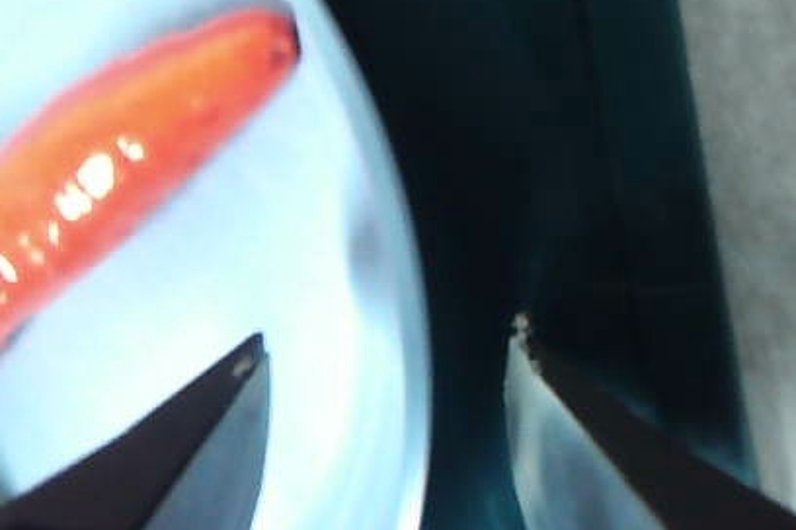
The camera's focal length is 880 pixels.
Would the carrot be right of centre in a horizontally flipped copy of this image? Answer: yes
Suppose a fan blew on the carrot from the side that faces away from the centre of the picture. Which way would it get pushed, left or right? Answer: right
